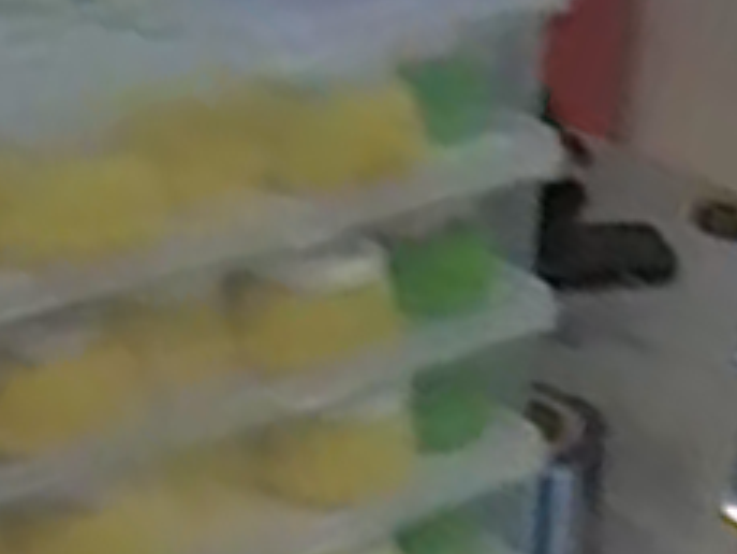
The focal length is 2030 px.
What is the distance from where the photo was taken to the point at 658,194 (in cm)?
173.6

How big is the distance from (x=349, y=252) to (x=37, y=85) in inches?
5.50

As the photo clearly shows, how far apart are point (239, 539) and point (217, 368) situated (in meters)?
0.075

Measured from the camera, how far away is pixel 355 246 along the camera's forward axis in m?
0.786

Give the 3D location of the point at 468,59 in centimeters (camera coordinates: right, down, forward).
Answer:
(3.7, -8.1, 78.0)

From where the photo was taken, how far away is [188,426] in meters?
0.755

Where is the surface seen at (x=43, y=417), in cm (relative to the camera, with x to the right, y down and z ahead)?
(-11.5, 5.0, 71.7)

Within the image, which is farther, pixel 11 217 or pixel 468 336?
pixel 468 336

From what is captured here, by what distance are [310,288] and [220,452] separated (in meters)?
0.071

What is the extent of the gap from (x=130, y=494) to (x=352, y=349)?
0.106 m

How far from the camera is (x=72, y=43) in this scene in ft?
2.504

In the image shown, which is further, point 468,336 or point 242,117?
point 468,336

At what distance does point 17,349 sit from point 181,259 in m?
0.072

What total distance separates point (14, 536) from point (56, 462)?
31 mm

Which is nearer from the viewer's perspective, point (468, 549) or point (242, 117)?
point (242, 117)

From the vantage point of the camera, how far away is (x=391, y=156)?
772 millimetres

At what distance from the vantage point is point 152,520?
758 millimetres

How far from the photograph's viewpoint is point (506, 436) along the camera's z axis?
85.7cm

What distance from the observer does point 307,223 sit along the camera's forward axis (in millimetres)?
763

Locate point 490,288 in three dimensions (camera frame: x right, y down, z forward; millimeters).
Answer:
(49, 5, 835)

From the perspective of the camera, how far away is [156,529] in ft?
2.490
